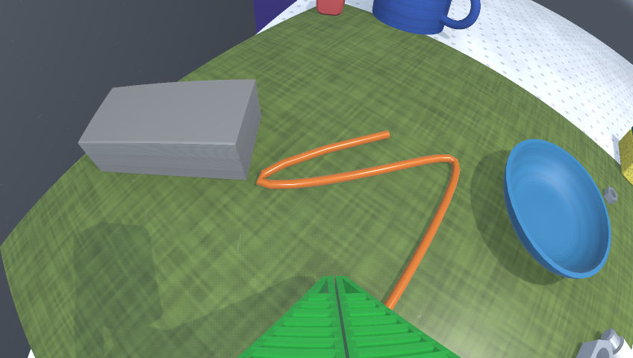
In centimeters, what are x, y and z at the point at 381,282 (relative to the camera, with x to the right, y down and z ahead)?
(3.1, 4.9, 12.9)

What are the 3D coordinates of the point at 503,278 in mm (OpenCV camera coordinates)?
(102, 54, 127)

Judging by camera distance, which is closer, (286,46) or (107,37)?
(286,46)

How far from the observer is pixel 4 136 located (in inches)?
9.43

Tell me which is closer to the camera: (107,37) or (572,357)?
(572,357)

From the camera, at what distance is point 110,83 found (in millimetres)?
423

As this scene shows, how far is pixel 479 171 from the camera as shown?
0.166 meters

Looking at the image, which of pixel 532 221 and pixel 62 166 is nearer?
pixel 532 221

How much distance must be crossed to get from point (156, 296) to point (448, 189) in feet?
0.548

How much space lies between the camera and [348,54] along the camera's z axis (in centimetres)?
23.0

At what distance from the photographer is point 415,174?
163mm

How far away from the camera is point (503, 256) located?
0.439 feet

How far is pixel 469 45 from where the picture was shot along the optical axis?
0.259 meters

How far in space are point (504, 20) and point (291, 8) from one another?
1.045ft

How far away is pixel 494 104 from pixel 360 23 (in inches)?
6.11

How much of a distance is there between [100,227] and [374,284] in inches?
6.27

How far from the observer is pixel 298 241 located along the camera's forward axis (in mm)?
140
